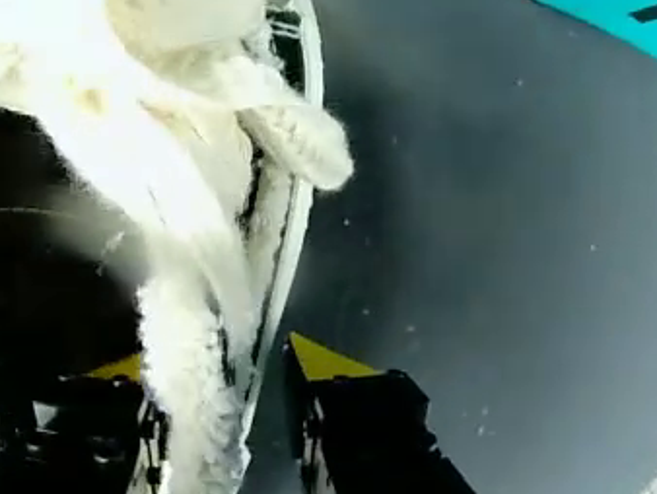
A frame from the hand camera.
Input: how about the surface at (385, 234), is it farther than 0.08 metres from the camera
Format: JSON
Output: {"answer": true}
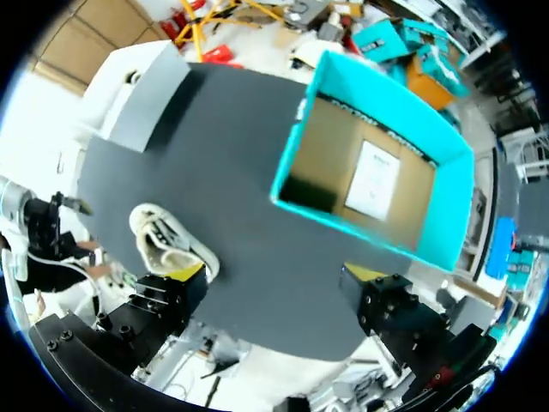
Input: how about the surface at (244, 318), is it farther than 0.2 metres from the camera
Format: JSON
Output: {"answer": true}
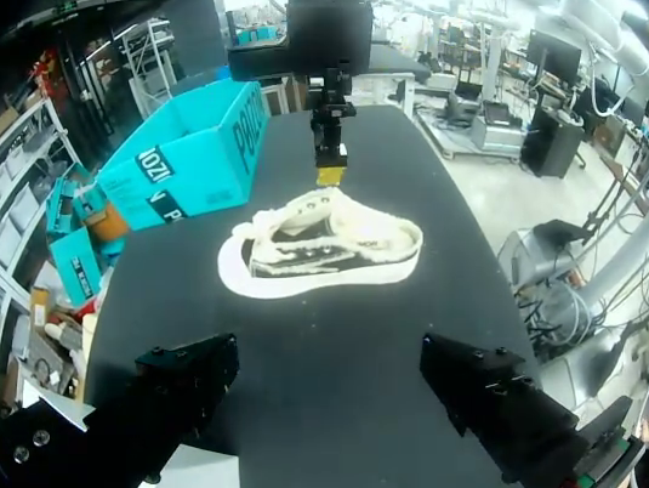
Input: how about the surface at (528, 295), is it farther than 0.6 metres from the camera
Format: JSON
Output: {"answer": true}
